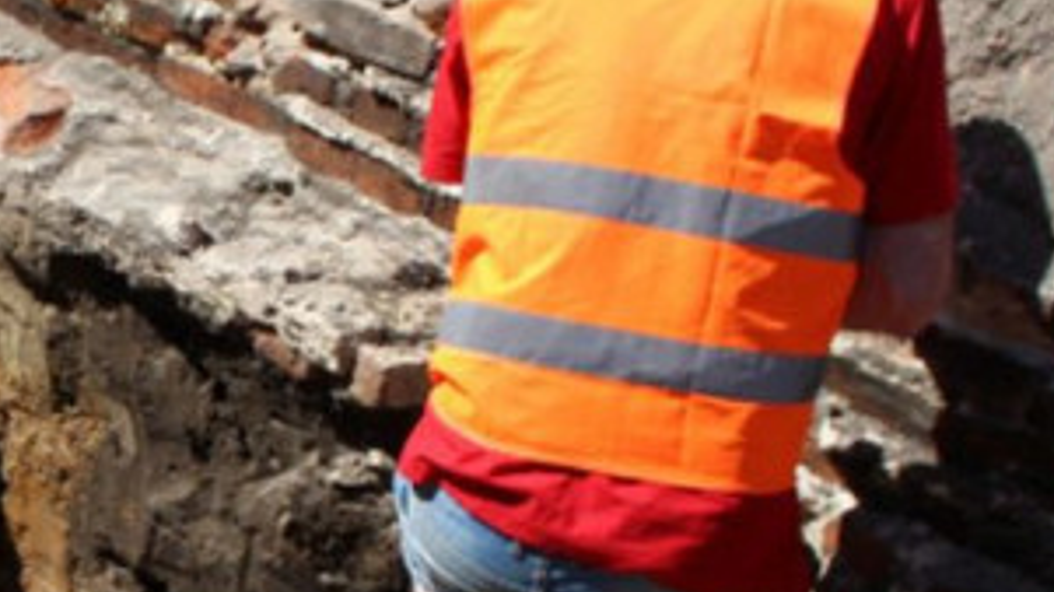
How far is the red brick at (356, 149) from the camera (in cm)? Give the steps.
Endpoints: (282, 100), (453, 211)
Physical size ≈ 32.5 cm
Apparent size = sqrt((453 - 282)^2 + (211 - 100)^2) = 204 px
Focal length ≈ 2700 px
Depth = focal length * physical size / apparent size = 2700 * 32.5 / 204 = 430.1 cm
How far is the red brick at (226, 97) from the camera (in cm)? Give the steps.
Endpoints: (155, 63), (281, 124)
Physical size ≈ 23.2 cm
Apparent size = sqrt((281 - 155)^2 + (124 - 63)^2) = 140 px
Depth = focal length * physical size / apparent size = 2700 * 23.2 / 140 = 447.4 cm
